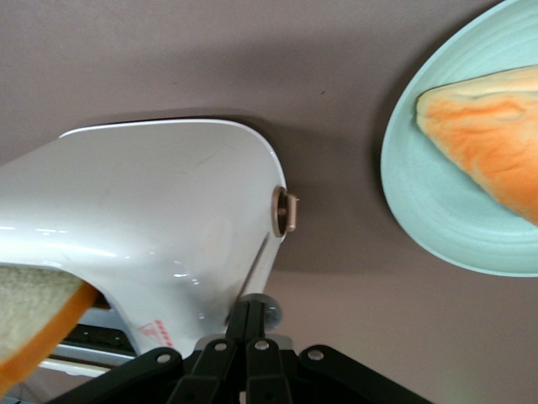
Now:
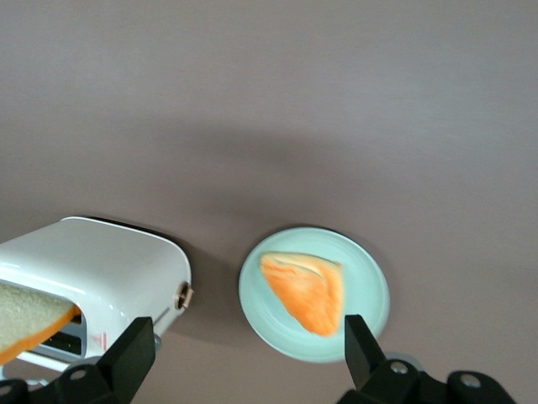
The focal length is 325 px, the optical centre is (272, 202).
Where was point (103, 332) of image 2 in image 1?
[155, 320]
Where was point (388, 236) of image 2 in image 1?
out of view
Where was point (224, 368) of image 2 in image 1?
[364, 303]
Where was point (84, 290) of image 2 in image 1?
[83, 244]
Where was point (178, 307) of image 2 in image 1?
[280, 232]
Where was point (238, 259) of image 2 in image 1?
[363, 122]
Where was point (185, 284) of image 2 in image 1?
[280, 191]
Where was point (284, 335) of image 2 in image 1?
[473, 240]
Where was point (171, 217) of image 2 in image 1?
[222, 81]
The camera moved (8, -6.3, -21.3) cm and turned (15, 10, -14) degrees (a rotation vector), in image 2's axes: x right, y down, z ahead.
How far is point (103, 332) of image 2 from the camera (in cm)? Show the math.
Match in image 1: (155, 320)
Lens distortion: small
Corrected for the turn = (155, 320) rotated by (-15, -10, 14) degrees = (19, 397)
Parallax in x = 19 − 103 = -84 px
Pixels from centre = 19 − 272 = -253 px
Depth = (focal length × move right − pixels from centre × move ahead) / parallax = (325 × 8 − (-253) × (-21.3)) / (-84) = (2600 − 5388.9) / (-84) = -2788.9 / (-84) = 33.2 cm
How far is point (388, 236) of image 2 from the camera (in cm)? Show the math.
Match in image 1: out of view, so can't triangulate
Estimated depth ≈ 42.4 cm
